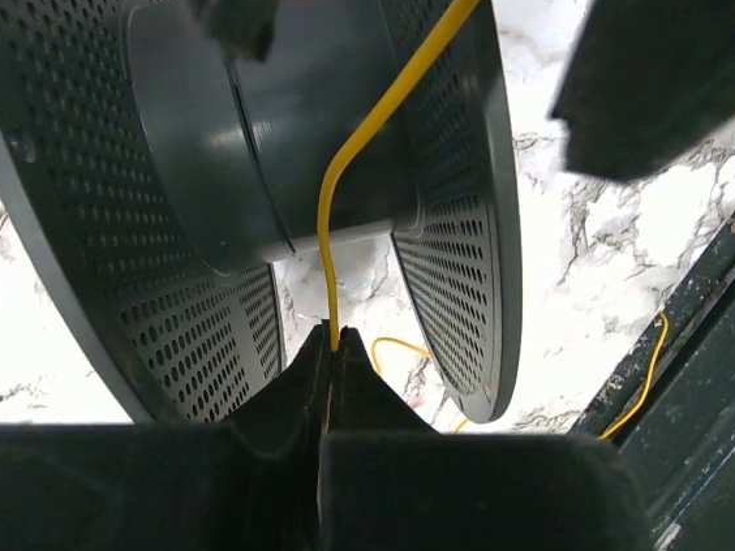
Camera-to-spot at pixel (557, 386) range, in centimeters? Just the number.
30.0
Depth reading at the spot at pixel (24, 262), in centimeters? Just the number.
25.7
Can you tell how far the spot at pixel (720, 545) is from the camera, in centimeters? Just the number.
33.4
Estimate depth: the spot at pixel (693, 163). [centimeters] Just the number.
27.6
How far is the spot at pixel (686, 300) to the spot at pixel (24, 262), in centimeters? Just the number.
36.6
